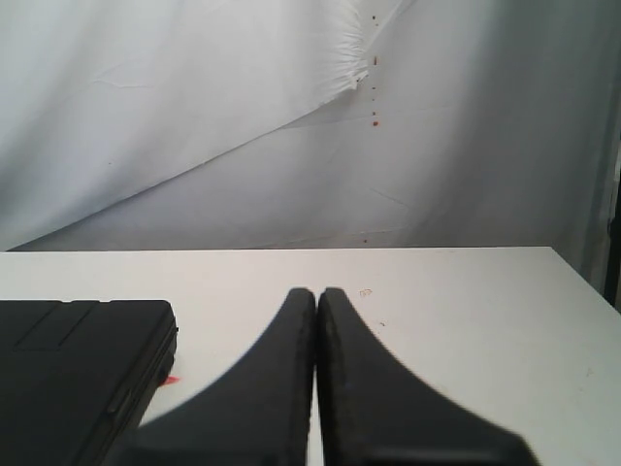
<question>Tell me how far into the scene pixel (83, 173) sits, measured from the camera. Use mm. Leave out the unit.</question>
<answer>909</answer>
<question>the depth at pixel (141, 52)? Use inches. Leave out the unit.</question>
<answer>32.3</answer>
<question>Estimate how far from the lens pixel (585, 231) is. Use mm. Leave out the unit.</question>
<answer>951</answer>
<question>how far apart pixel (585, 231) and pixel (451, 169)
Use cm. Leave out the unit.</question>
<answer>30.3</answer>
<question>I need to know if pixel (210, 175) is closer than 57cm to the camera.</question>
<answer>No.</answer>
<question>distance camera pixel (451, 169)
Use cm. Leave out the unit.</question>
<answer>90.6</answer>
